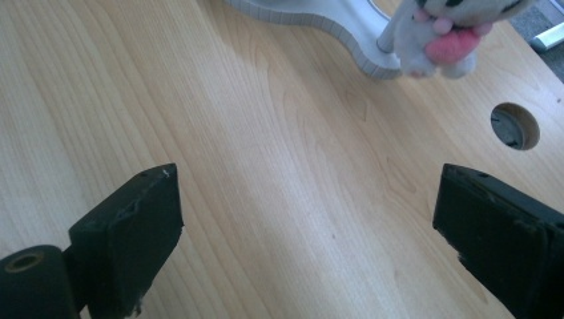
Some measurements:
depth from camera for the pink heart near column 452, row 45
[m] Answer in JSON. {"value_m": 0.194}
Find the true width of the pink heart near column 452, row 45. [m] Answer in JSON. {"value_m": 0.020}
Estimate how far from the lens the plush toy near column 443, row 25 is. [m] Answer in JSON. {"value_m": 0.189}
What distance separates the pink heart near column 452, row 45 from the plush toy near column 443, row 25, in m? Answer in JSON. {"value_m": 0.015}
